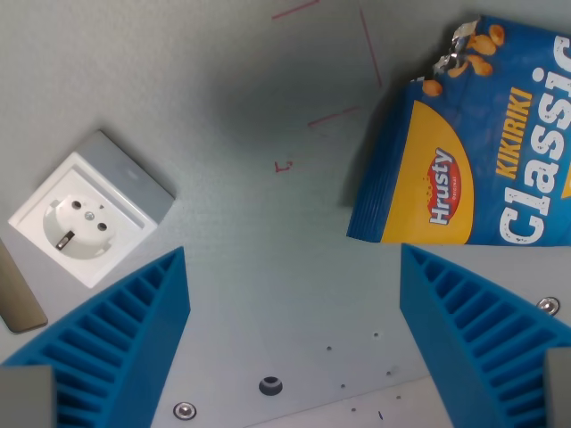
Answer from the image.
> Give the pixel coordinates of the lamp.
Not in view.
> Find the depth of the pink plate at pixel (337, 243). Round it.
Pink plate not visible.
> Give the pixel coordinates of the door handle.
Can't see any door handle.
> Find the depth of the spot at pixel (410, 41). Round it.
12 inches.
> i need the depth for the spot at pixel (44, 36)
Round it.
12 inches.
